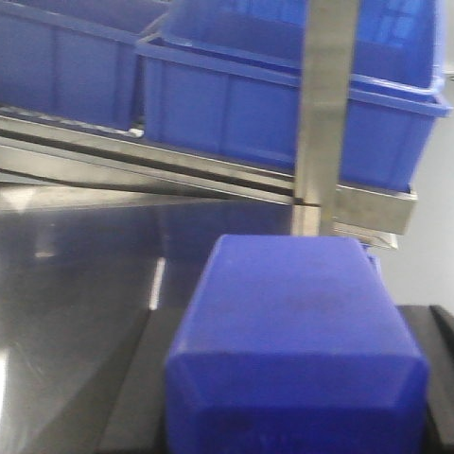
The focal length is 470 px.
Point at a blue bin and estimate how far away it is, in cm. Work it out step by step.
Location: (295, 357)
Opposite edges: (172, 344), (416, 344)
Size in the image = 416 - 172 = 244 px
Real size ≈ 3.9 cm
Depth = focal length × real size / size in the image = 470 × 3.9 / 244 = 7.5 cm
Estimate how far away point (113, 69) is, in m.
0.752
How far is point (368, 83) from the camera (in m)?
0.674
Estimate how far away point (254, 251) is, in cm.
11.2
